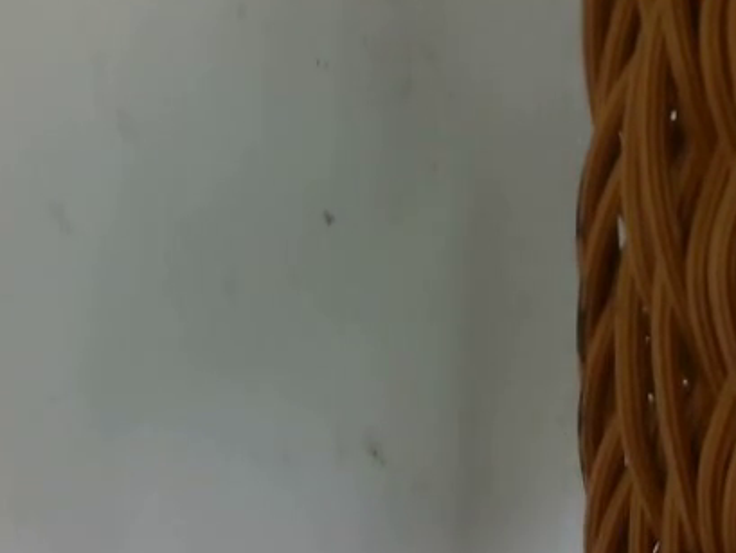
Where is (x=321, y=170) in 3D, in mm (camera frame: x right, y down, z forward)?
(-11, -24, 254)

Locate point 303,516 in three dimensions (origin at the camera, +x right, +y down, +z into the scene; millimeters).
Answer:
(-15, 56, 257)

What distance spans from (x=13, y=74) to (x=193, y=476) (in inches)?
3.65

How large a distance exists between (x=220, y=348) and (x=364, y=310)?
0.037 m

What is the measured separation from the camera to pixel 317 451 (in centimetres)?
25.8

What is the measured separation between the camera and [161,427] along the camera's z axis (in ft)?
0.784

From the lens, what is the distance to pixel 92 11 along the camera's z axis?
23.0 cm

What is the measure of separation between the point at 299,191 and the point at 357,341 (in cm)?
3.8

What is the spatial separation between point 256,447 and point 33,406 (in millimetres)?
52

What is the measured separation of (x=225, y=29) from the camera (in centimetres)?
24.3

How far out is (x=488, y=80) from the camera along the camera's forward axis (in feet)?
0.908

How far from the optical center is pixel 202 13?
240 millimetres

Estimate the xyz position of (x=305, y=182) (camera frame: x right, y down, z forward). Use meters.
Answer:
(-0.014, -0.021, 0.252)

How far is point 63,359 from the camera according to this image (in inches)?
8.99

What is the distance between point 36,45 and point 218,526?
0.361ft

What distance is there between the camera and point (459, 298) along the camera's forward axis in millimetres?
276

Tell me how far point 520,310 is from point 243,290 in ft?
0.258

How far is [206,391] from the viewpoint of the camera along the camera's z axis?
9.59 inches
